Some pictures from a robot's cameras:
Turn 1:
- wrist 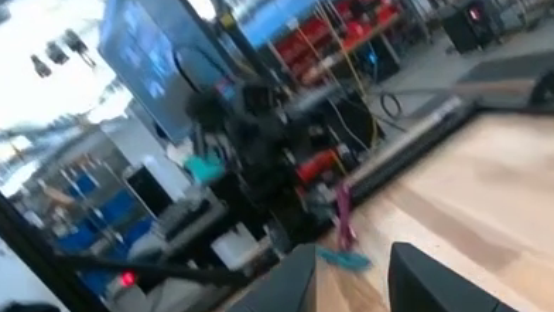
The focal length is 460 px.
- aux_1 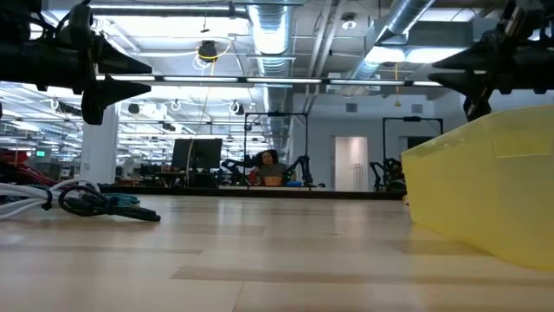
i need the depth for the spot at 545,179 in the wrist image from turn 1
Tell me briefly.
Approximately 46 cm.
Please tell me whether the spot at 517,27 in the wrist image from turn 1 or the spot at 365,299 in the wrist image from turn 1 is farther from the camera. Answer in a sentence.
The farther one is the spot at 517,27 in the wrist image from turn 1.
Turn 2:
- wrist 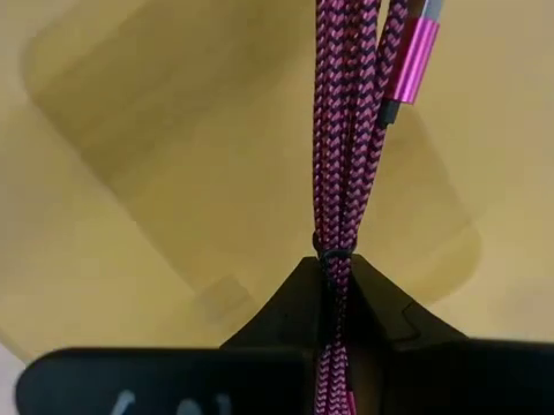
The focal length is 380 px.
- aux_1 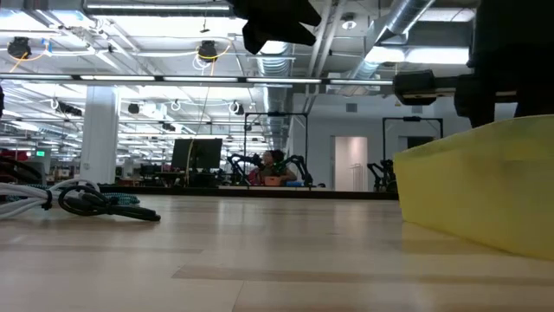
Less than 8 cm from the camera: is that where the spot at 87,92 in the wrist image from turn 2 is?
Nope
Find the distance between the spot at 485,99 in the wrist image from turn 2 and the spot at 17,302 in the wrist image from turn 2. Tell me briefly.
Approximately 19 cm.
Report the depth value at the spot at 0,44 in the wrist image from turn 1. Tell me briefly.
Roughly 474 cm.
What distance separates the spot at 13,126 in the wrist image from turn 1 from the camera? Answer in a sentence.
I'd say 486 cm.
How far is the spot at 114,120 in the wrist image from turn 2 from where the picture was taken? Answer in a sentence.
Its depth is about 12 cm.
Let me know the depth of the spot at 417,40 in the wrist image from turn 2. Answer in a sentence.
The spot at 417,40 in the wrist image from turn 2 sits about 7 cm away.
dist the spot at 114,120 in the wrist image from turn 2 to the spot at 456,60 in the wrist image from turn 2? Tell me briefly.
Just about 12 cm.
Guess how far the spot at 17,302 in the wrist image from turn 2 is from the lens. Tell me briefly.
Close to 14 cm.
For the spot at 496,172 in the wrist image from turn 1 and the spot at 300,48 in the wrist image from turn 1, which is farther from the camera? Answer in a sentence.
It would be the spot at 300,48 in the wrist image from turn 1.
